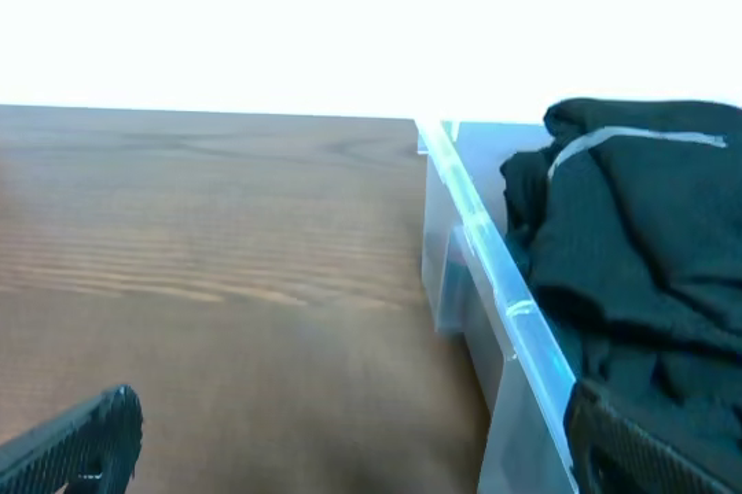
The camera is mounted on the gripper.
> left/right + up/down from the gripper's centerline to the black garment at (657, 233)
Shift 9.8 cm to the right and 1.6 cm up.
